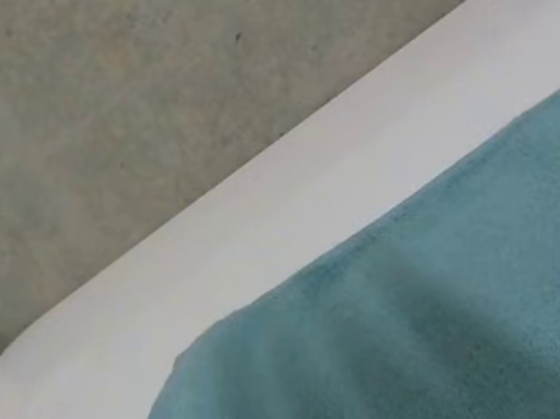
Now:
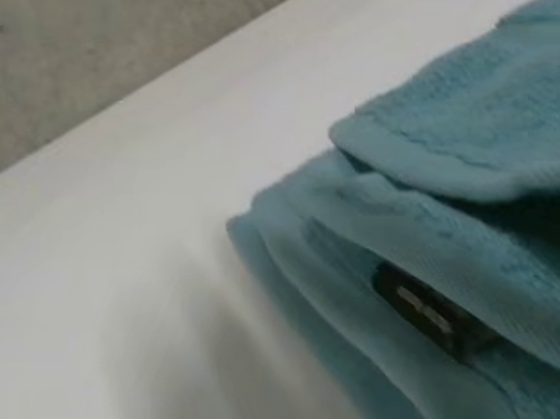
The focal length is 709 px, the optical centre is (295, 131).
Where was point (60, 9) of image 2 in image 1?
[285, 12]
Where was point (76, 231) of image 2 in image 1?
[338, 202]
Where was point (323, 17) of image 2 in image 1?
out of view
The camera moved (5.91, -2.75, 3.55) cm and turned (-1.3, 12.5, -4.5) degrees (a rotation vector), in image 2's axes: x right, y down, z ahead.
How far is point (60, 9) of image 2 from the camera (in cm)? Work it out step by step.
Match in image 1: (285, 12)
Lens distortion: small
With the camera's turn undone = (285, 12) rotated by (1.3, -12.5, 4.5) degrees = (138, -15)
Parallax in x = 138 - 60 = 78 px
Pixels from centre = 138 - 295 = -157 px
Depth = (focal length * move right - pixels from centre * move ahead) / parallax = (709 * 5.91 - (-157) * 3.55) / 78 = (4190.19 - (-557.35)) / 78 = 4747.54 / 78 = 60.9 cm
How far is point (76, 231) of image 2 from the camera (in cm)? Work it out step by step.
Match in image 1: (338, 202)
Lens distortion: small
With the camera's turn undone = (338, 202) rotated by (1.3, -12.5, 4.5) degrees = (177, 184)
Parallax in x = 177 - 76 = 101 px
Pixels from centre = 177 - 295 = -118 px
Depth = (focal length * move right - pixels from centre * move ahead) / parallax = (709 * 5.91 - (-118) * 3.55) / 101 = (4190.19 - (-418.9)) / 101 = 4609.09 / 101 = 45.6 cm
